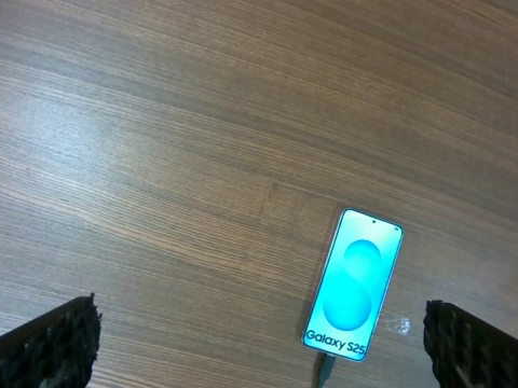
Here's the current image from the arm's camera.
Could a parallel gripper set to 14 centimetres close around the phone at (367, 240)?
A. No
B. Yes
B
